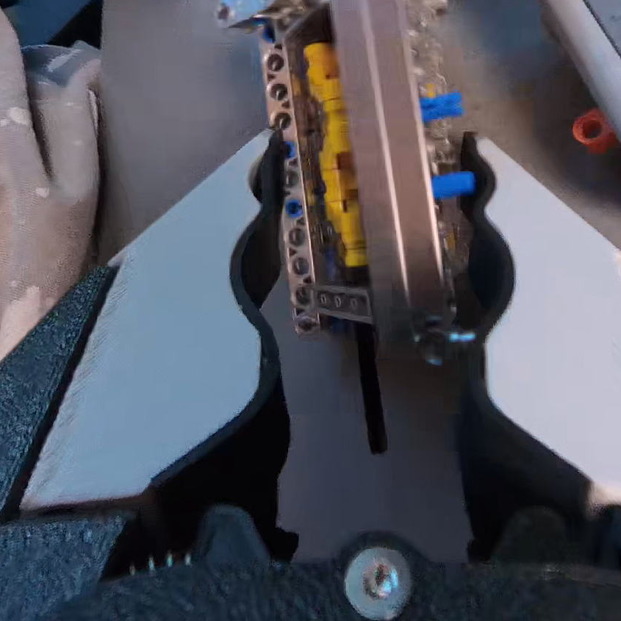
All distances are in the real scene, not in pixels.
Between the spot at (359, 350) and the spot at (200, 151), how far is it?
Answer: About 11 cm.
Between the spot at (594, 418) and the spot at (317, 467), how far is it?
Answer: About 12 cm.
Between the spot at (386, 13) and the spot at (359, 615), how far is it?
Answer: About 10 cm.
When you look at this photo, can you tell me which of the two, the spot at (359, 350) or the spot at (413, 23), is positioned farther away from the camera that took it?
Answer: The spot at (359, 350).
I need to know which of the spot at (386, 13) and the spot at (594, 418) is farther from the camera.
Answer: The spot at (386, 13).
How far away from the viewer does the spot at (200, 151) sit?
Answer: About 24 cm.
